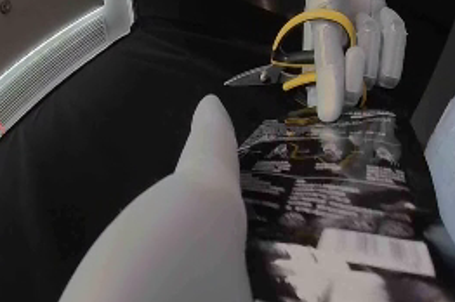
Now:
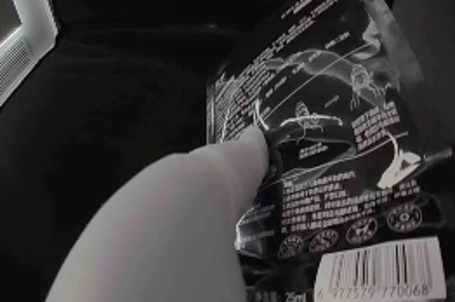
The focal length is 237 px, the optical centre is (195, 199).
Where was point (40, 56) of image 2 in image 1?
[116, 38]
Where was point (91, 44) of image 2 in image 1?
[163, 39]
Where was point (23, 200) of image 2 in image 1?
[84, 154]
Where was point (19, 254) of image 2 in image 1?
[73, 198]
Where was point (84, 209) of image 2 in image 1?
[140, 175]
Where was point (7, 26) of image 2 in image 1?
[91, 3]
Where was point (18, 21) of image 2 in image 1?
[101, 1]
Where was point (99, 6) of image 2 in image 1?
[176, 7]
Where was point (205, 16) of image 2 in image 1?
[271, 39]
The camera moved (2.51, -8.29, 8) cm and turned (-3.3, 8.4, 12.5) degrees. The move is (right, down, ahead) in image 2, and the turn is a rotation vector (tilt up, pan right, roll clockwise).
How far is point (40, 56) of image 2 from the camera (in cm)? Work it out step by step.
In image 1: (116, 38)
Lens distortion: too large to triangulate
Estimated depth ≈ 114.5 cm
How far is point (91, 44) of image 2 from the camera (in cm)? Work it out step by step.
In image 1: (163, 39)
Lens distortion: too large to triangulate
Estimated depth ≈ 113.1 cm
